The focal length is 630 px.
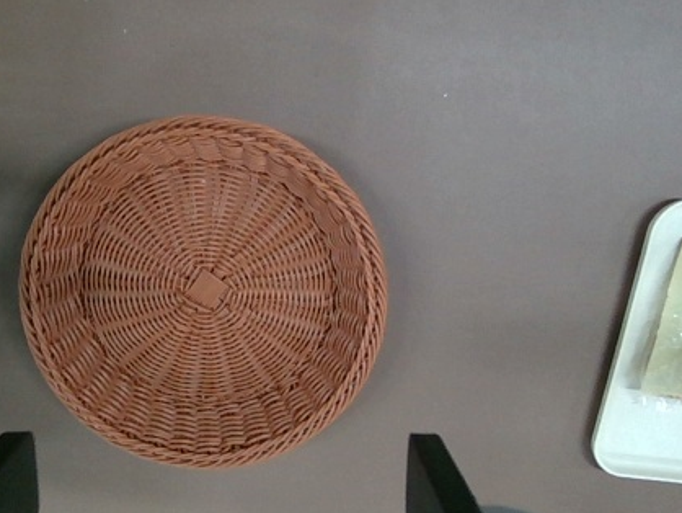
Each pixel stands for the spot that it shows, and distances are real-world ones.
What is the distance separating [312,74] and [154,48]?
131 millimetres

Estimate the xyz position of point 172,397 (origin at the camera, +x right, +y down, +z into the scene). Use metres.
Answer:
(-0.151, 0.125, 0.553)

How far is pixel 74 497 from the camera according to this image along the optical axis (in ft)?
1.916

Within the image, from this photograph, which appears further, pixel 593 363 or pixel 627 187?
pixel 593 363

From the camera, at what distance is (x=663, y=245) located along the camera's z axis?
582 millimetres

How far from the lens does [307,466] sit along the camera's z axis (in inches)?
23.67

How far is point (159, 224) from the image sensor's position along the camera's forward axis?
52.1 centimetres

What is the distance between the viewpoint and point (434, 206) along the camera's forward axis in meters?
0.554

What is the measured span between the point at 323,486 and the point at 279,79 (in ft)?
1.237

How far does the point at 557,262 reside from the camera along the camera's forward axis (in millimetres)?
579

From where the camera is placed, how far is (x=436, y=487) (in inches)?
4.89

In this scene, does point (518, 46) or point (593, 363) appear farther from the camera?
point (593, 363)

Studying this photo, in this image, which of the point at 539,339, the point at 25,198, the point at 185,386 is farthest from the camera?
the point at 539,339

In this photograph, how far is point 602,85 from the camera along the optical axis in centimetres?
54.6

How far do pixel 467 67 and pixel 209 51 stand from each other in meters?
0.212

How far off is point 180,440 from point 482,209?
327 millimetres

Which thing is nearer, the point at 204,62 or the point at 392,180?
the point at 204,62

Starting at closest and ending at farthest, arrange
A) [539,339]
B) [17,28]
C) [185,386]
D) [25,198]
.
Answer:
[17,28]
[25,198]
[185,386]
[539,339]

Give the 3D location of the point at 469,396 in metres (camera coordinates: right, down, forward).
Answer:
(0.116, 0.128, 0.601)

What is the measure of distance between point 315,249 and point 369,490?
247 millimetres

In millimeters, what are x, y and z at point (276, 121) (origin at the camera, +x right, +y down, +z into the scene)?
(-54, -112, 521)

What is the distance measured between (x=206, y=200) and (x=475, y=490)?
37.7cm

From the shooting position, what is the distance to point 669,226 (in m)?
0.579
